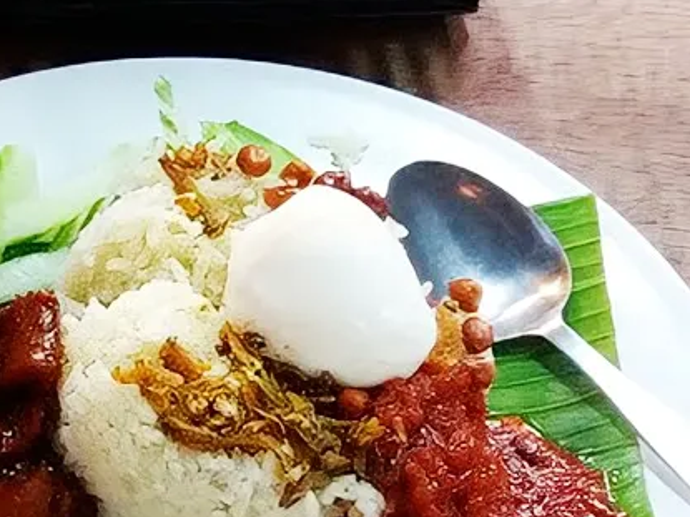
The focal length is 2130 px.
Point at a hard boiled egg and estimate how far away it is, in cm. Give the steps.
Pixel: (330, 290)
Opposite edges: (245, 226), (423, 359)
Span in the image = √((423 − 245)² + (359 − 226)²) = 222 px
Real span ≈ 5.0 cm
Distance from the camera = focal length × real span / span in the image = 2130 × 5.0 / 222 = 48.0 cm
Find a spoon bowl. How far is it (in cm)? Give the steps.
Pixel: (481, 245)
Opposite edges: (398, 170), (561, 316)
Span in the image = √((561 − 398)² + (316 − 170)²) = 219 px
Real span ≈ 5.5 cm
Distance from the camera = focal length × real span / span in the image = 2130 × 5.5 / 219 = 53.5 cm
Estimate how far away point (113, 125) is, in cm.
56.9
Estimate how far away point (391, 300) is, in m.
0.480
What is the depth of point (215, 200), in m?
0.535
